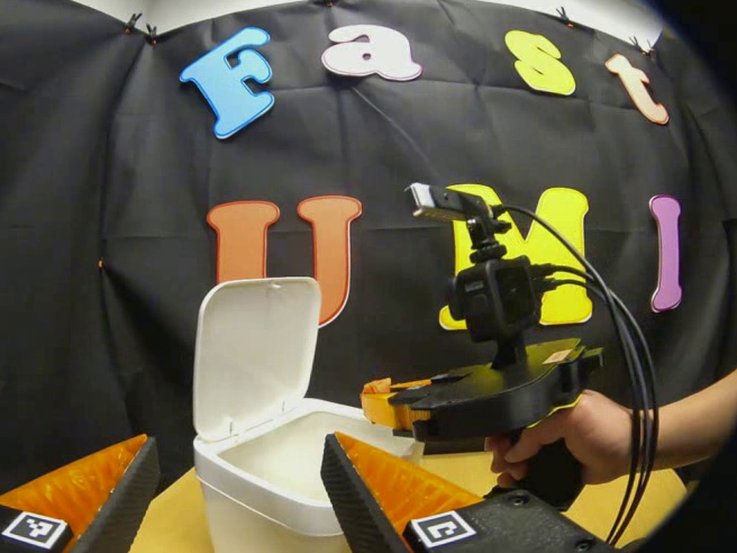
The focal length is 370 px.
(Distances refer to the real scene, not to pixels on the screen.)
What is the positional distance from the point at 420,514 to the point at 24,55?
3.423 ft

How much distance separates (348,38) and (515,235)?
2.069 ft

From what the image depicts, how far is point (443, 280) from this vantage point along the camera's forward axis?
65.5 cm

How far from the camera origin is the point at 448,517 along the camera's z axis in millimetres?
74

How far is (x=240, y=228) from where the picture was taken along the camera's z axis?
0.66 metres

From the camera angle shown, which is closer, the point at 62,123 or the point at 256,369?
the point at 256,369

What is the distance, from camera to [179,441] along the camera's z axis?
66.0 centimetres

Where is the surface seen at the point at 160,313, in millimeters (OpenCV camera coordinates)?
(-427, 86, 648)

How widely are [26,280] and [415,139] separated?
84.0 cm

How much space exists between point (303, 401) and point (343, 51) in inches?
32.82

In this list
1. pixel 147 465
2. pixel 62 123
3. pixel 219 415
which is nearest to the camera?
pixel 147 465

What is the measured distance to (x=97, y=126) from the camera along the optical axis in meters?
0.61

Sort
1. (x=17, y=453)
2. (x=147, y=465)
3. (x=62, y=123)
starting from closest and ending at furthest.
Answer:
(x=147, y=465), (x=17, y=453), (x=62, y=123)

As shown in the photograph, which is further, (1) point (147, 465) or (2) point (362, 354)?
(2) point (362, 354)

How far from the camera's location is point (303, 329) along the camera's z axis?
16.03 inches

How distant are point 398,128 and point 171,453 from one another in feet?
3.17

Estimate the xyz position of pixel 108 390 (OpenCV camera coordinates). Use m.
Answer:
(-0.566, 0.298, 0.612)

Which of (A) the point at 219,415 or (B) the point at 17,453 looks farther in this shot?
(B) the point at 17,453

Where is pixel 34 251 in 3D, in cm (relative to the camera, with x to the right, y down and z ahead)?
(-63.7, -7.0, 47.4)

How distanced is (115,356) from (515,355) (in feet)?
2.58

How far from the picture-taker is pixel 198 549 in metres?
0.34

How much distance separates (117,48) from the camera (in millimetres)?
632

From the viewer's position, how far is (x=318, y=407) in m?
0.43
